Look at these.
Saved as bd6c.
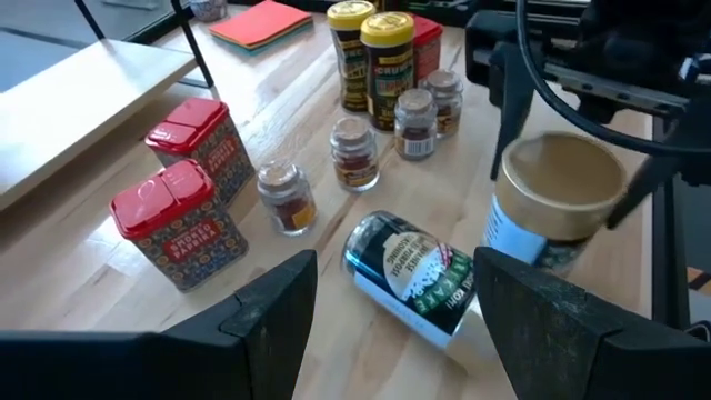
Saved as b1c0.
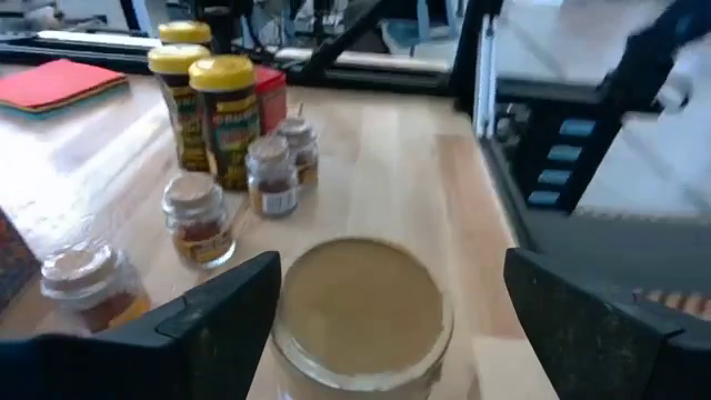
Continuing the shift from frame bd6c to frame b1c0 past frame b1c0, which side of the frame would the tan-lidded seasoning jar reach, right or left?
left
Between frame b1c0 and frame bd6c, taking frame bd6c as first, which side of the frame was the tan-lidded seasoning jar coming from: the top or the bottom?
the top
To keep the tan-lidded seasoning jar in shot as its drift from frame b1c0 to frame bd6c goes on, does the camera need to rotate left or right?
right
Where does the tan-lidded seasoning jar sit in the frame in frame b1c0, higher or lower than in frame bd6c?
lower
